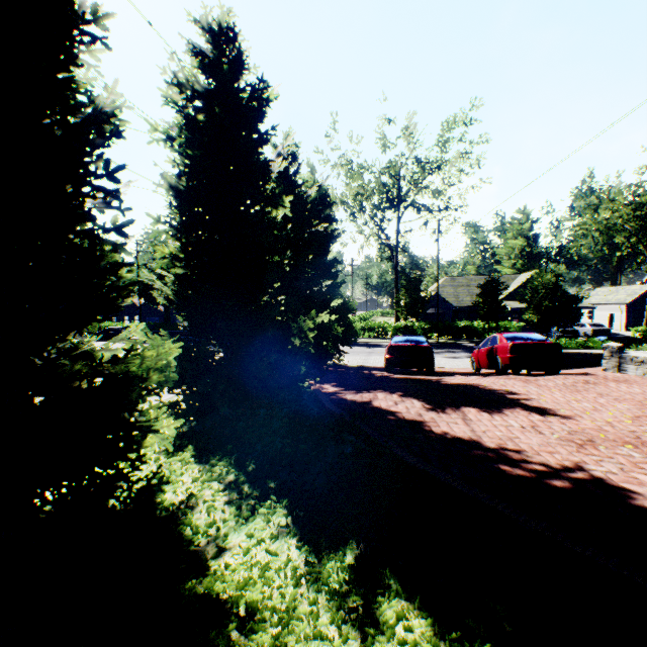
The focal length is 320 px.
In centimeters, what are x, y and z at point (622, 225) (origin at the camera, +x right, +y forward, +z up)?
(3021, 3272, 987)

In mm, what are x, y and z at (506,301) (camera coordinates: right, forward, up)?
(23574, 41562, 2792)

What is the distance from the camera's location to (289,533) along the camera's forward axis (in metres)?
3.89

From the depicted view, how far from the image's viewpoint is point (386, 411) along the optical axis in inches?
280

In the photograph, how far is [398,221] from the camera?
118ft

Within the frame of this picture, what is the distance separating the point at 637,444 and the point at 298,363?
6942mm

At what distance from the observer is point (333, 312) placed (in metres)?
19.9

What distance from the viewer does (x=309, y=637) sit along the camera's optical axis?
2699mm

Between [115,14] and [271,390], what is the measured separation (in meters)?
7.26

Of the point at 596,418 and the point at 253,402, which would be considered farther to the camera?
the point at 253,402

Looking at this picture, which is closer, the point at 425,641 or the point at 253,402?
the point at 425,641

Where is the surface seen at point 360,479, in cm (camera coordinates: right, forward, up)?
(53, 461, -223)

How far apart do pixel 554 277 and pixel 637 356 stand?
1280cm

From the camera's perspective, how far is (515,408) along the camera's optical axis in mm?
7145

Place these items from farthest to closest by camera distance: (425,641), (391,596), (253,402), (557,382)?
(557,382), (253,402), (391,596), (425,641)

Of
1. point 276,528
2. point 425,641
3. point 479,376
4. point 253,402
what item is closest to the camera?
point 425,641

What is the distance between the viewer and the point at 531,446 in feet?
17.4

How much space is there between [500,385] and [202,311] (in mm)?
8462

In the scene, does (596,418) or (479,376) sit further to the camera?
(479,376)

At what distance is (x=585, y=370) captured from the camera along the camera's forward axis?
12906 millimetres

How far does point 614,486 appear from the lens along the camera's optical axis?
411cm

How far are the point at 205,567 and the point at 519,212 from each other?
86.0m

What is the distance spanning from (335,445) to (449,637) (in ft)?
8.63
